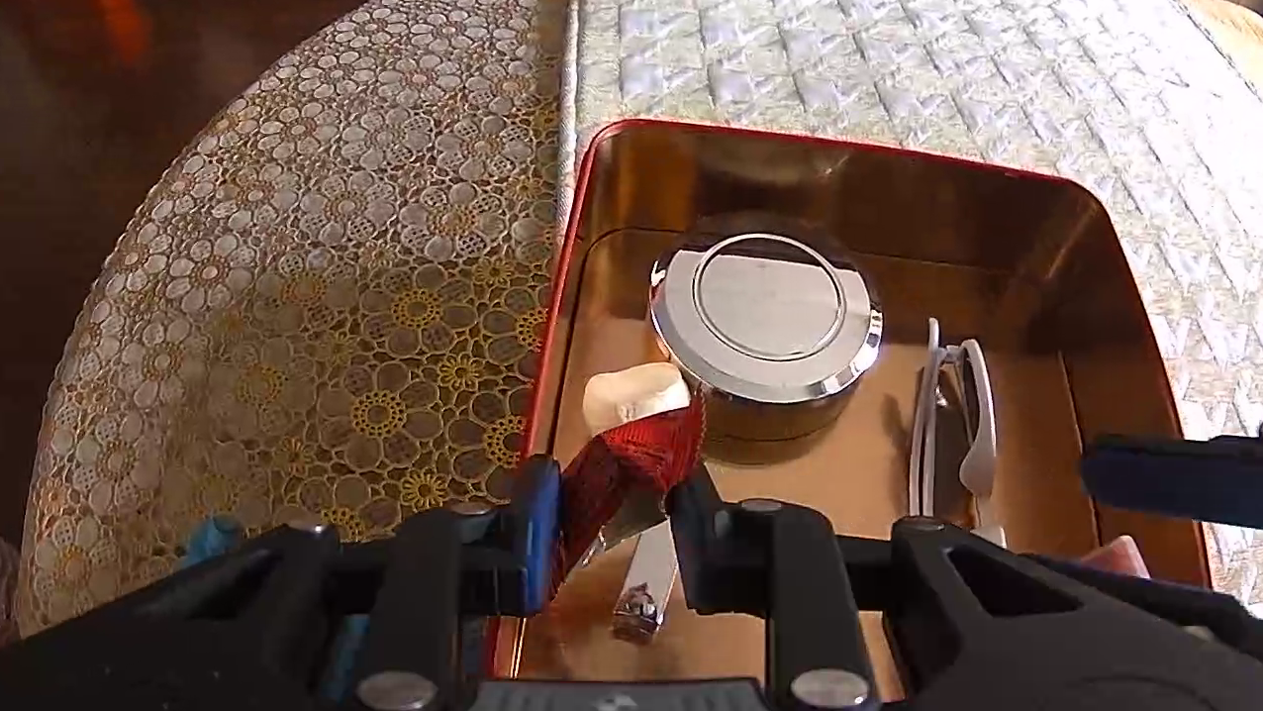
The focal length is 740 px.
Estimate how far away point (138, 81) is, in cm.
120.8
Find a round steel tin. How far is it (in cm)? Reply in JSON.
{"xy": [766, 320], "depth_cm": 22.6}
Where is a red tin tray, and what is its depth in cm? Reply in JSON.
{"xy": [1108, 231], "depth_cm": 21.2}
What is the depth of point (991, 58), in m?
0.380
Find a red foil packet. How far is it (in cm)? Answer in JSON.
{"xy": [632, 468], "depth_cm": 14.4}
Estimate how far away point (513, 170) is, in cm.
31.9
